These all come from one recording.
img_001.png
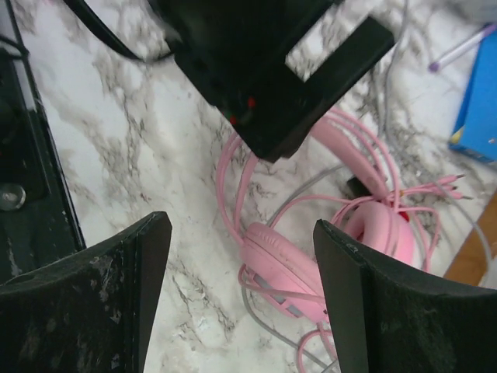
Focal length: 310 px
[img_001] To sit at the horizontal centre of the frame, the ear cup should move left.
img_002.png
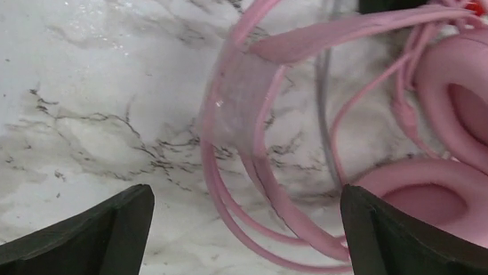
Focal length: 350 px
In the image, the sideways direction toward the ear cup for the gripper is right.
